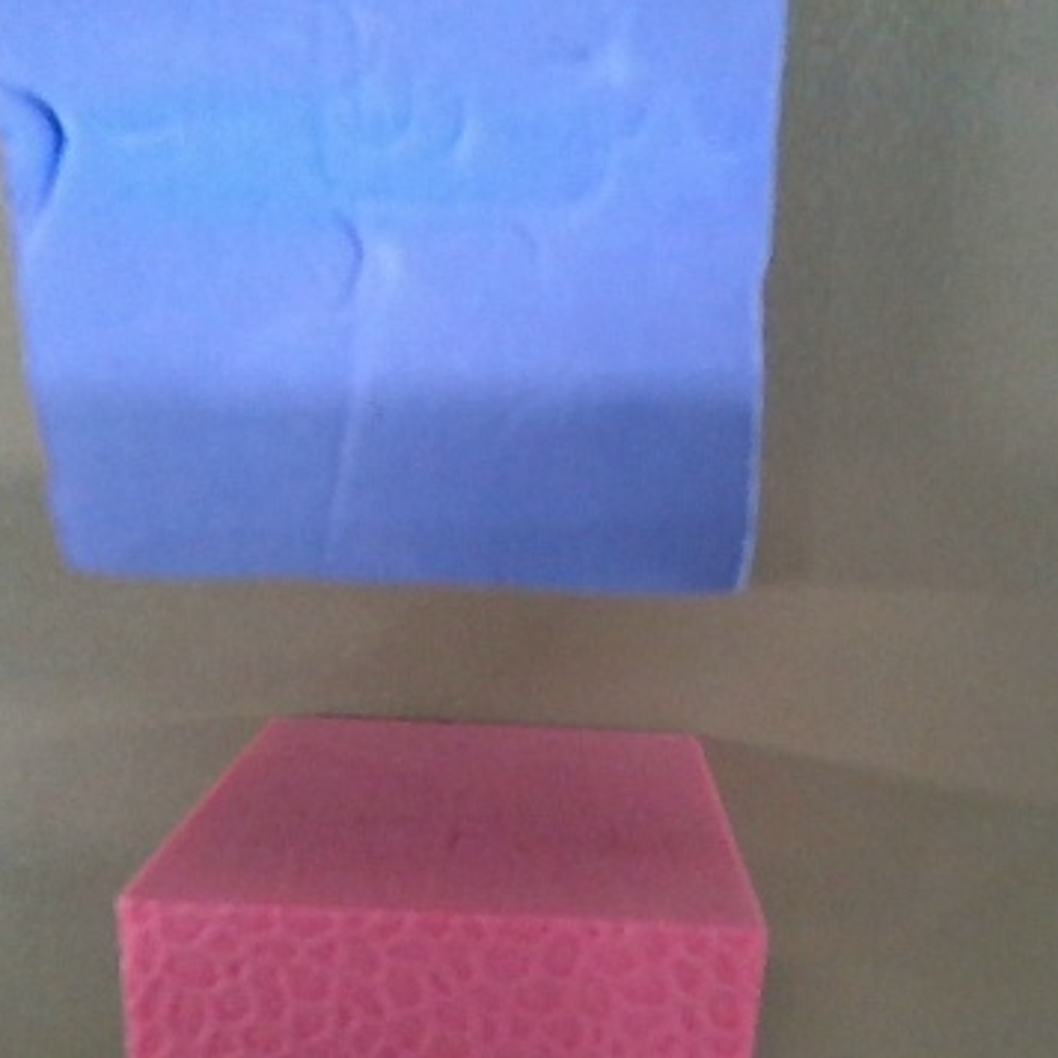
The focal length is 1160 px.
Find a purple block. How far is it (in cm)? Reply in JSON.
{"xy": [396, 248], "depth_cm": 9.2}
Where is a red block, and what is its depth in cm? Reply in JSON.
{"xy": [441, 934], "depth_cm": 10.1}
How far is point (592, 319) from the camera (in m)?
0.093
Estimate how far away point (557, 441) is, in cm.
9.6
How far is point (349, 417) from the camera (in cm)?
9.7
